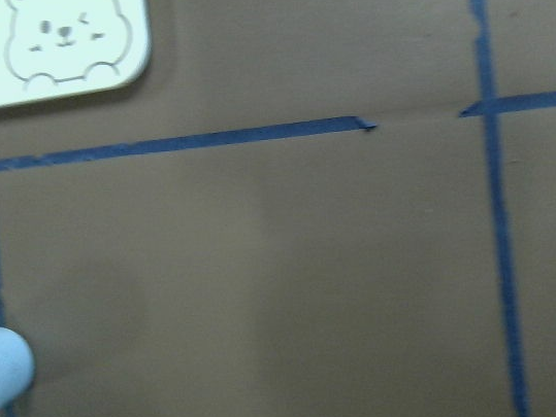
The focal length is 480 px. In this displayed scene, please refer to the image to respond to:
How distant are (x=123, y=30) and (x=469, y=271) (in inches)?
12.13

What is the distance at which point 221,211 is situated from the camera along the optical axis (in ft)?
1.160

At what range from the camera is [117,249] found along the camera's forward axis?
374 mm

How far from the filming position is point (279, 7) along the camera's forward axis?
342 mm

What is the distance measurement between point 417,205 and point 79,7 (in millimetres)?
299

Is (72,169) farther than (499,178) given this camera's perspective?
Yes

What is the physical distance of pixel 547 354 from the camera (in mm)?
300

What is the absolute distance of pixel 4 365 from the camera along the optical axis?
0.362 metres

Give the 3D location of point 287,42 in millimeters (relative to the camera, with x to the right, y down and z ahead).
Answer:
(7, -118, 341)

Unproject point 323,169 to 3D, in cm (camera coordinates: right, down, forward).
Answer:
(3.2, -2.8, 33.5)

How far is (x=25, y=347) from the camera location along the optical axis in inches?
15.35

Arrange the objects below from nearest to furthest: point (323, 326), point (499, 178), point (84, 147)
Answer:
point (499, 178)
point (323, 326)
point (84, 147)

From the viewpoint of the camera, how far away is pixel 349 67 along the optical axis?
0.330 metres

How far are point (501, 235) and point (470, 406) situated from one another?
0.116 m

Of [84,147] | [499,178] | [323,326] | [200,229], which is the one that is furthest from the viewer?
[84,147]

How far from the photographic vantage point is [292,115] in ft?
1.116

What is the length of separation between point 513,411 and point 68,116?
38.8 cm

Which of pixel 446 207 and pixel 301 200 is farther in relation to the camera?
pixel 301 200

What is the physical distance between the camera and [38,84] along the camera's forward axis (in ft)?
1.274

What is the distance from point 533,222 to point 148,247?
27.3cm

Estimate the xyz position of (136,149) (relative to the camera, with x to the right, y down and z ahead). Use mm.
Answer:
(-108, -45, 370)

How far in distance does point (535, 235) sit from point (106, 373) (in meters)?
0.329
